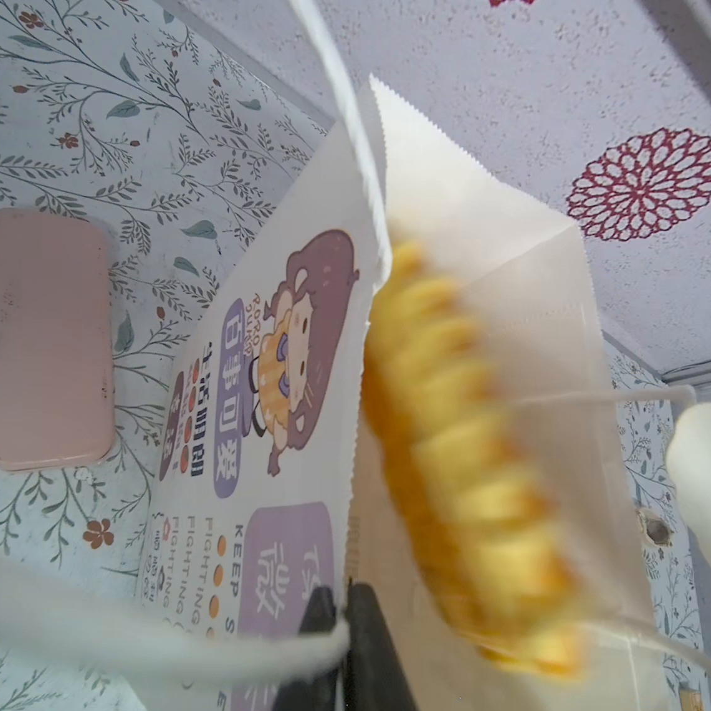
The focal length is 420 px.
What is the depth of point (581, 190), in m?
0.567
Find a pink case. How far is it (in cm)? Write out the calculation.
Position in the image: (47, 359)
Endpoints: (48, 214), (48, 467)
Size in the image = 467 − 214 = 253 px
True size ≈ 16.3 cm
Depth = focal length × true size / size in the image = 420 × 16.3 / 253 = 27.1 cm
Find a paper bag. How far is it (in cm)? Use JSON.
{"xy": [263, 453], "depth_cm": 13.9}
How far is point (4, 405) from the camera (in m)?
0.255
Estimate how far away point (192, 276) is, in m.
0.370
